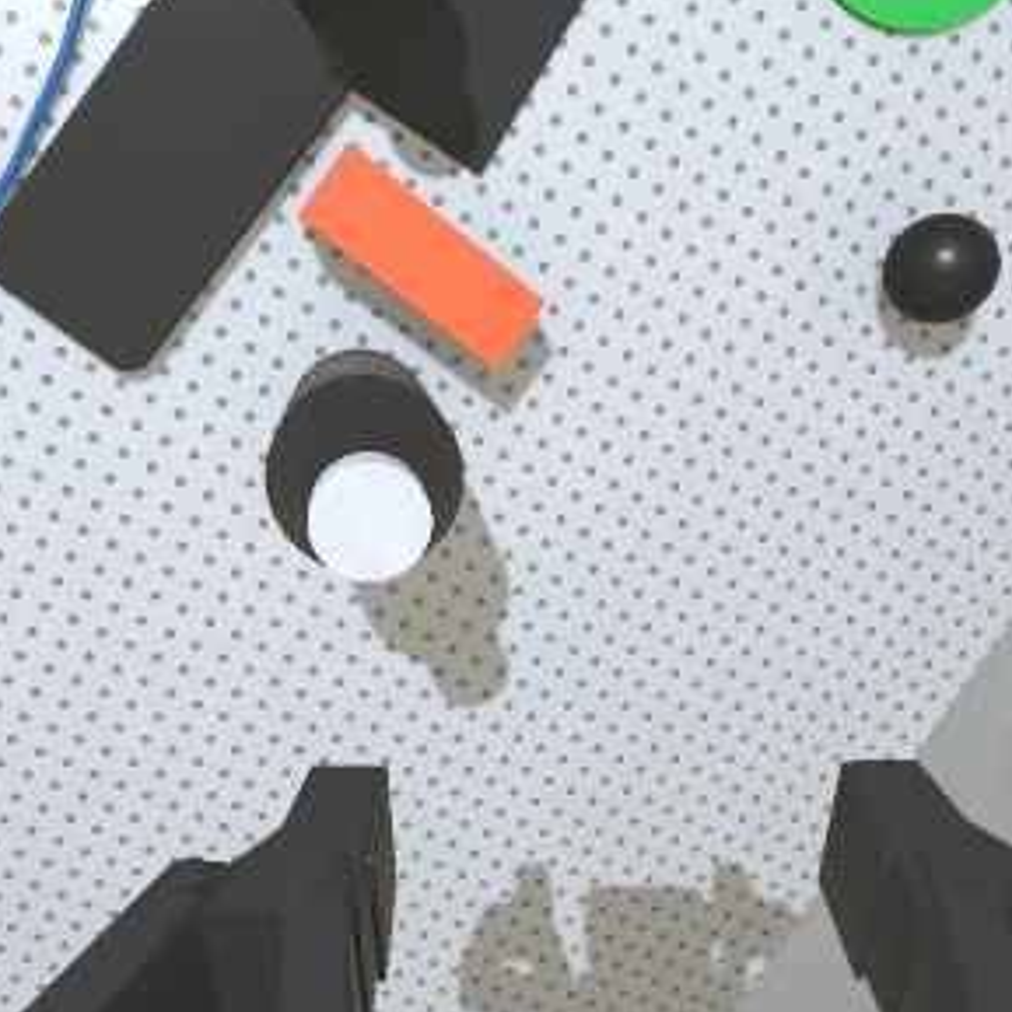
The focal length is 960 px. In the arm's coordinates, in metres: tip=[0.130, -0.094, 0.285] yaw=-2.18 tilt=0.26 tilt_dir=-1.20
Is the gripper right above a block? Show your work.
Block: at (421, 257)
Where the gripper would land: (438, 464)
Error right in the image ≈ -0.007 m
Error up in the image ≈ 0.082 m
Image right, in the arm's axes = (cos(yaw), sin(yaw)) = (cos(-2.18), sin(-2.18)) = (-0.572, -0.820)
Image up, in the arm's axes = (-sin(yaw), cos(yaw)) = (0.820, -0.572)
Move = error right · image right + error up · image up = -0.007 · (-0.572, -0.820) + 0.082 · (0.820, -0.572) = (0.071, -0.041) m
Goal = tip + move = (0.130, -0.094) + (0.071, -0.041) = (0.201, -0.135) m
Distance to move = √(0.071² + (-0.041)²) = 0.082 m
Lined up (within 0.02 m)? 0.082 ≥ 0.02, so no
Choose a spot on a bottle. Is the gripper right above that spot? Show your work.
Bottle: at (362, 491)
Where the gripper would land: (438, 464)
Error right in the image ≈ -0.032 m
Error up in the image ≈ 0.027 m, ignoring height (the point only appears below the landing spot because of the viewpoint)
Image right, in the arm's axes = (cos(yaw), sin(yaw)) = (cos(-2.18), sin(-2.18)) = (-0.572, -0.820)
Image up, in the arm's axes = (-sin(yaw), cos(yaw)) = (0.820, -0.572)
Move = error right · image right + error up · image up = -0.032 · (-0.572, -0.820) + 0.027 · (0.820, -0.572) = (0.040, 0.011) m
Goal = tip + move = (0.130, -0.094) + (0.040, 0.011) = (0.170, -0.083) m
Distance to move = √(0.040² + 0.011²) = 0.041 m
Lined up (within 0.02 m)? 0.041 ≥ 0.02, so no
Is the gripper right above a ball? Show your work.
Ball: at (940, 267)
Where the gripper would land: (438, 464)
Error right in the image ≈ 0.189 m
Error up in the image ≈ 0.076 m
Image right, in the arm's axes = (cos(yaw), sin(yaw)) = (cos(-2.18), sin(-2.18)) = (-0.572, -0.820)
Image up, in the arm's axes = (-sin(yaw), cos(yaw)) = (0.820, -0.572)
Move = error right · image right + error up · image up = 0.189 · (-0.572, -0.820) + 0.076 · (0.820, -0.572) = (-0.046, -0.198) m
Goal = tip + move = (0.130, -0.094) + (-0.046, -0.198) = (0.084, -0.292) m
Distance to move = √((-0.046)² + (-0.198)²) = 0.203 m
Lined up (within 0.02 m)? 0.203 ≥ 0.02, so no
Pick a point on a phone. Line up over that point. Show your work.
Phone: at (166, 159)
Where the gripper would land: (438, 464)
Error right in the image ≈ -0.095 m
Error up in the image ≈ 0.118 m
Image right, in the arm's axes = (cos(yaw), sin(yaw)) = (cos(-2.18), sin(-2.18)) = (-0.572, -0.820)
Image up, in the arm's axes = (-sin(yaw), cos(yaw)) = (0.820, -0.572)
Move = error right · image right + error up · image up = -0.095 · (-0.572, -0.820) + 0.118 · (0.820, -0.572) = (0.151, 0.010) m
Goal = tip + move = (0.130, -0.094) + (0.151, 0.010) = (0.281, -0.084) m
Distance to move = √(0.151² + 0.010²) = 0.151 m
Lined up already (within 0.02 m)? 0.151 ≥ 0.02, so no
